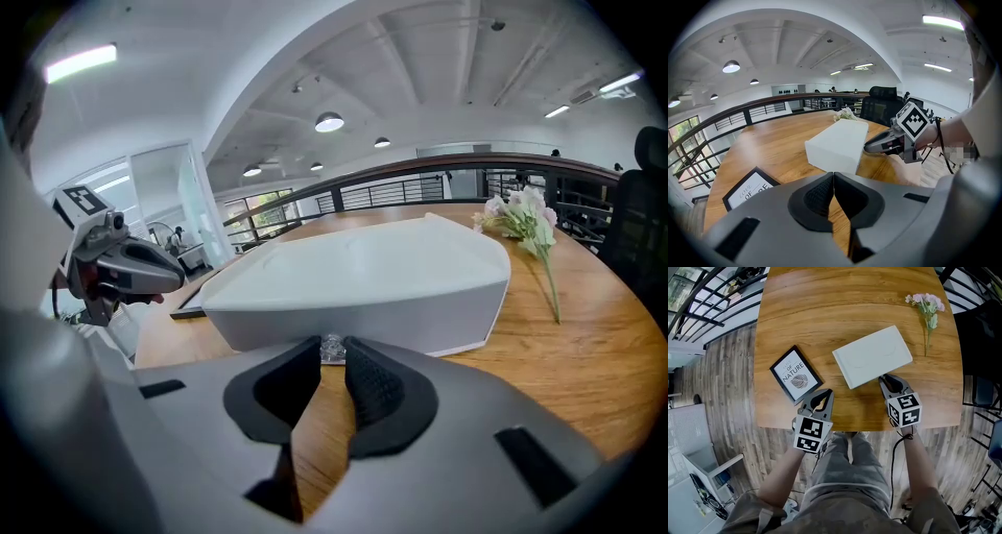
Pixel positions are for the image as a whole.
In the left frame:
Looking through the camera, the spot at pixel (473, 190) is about 3.83 m away.
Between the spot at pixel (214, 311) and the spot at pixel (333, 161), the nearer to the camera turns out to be the spot at pixel (214, 311).
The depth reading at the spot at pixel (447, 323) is 0.08 m.
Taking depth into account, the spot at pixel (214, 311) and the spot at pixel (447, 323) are 0.18 m apart.
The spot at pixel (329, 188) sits 1.02 m from the camera.
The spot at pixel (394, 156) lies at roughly 4.47 m from the camera.
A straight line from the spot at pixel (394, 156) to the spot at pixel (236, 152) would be 4.98 m long.
